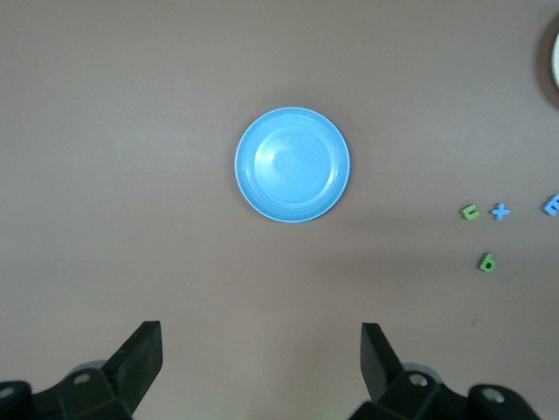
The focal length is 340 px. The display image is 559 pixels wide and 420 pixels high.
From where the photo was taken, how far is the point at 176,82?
0.602 m

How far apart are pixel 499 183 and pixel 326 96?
35.3cm

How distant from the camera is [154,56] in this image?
59.8 cm

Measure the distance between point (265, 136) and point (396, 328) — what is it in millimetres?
438

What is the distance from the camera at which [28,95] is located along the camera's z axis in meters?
0.609

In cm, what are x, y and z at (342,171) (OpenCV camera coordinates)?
(10.6, -7.5, 59.6)

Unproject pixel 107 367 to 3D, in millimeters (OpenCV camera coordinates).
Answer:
(-60, 53, 115)

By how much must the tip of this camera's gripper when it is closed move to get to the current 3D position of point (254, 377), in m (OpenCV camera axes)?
(-0.044, 0.261, 0.501)

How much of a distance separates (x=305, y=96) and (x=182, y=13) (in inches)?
10.21

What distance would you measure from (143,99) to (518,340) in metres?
0.837

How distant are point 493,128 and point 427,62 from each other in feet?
0.547

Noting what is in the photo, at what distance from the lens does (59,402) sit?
9.7 cm

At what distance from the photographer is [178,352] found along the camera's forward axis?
66.2 centimetres

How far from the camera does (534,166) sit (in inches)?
23.99

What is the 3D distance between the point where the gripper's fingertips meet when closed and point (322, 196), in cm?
46.4

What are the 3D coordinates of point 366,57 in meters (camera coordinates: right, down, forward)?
(0.148, -0.275, 0.592)

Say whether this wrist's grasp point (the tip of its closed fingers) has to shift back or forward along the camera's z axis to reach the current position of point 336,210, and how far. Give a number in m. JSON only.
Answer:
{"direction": "forward", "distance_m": 0.459}

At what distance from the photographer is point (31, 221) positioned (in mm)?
636

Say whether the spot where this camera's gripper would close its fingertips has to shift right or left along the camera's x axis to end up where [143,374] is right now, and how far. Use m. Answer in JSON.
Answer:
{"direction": "left", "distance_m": 0.045}

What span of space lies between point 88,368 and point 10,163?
694 mm

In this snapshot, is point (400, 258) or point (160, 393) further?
point (160, 393)

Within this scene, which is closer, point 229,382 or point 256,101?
point 256,101

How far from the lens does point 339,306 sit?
0.644 m

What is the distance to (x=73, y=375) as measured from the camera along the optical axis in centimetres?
10.5
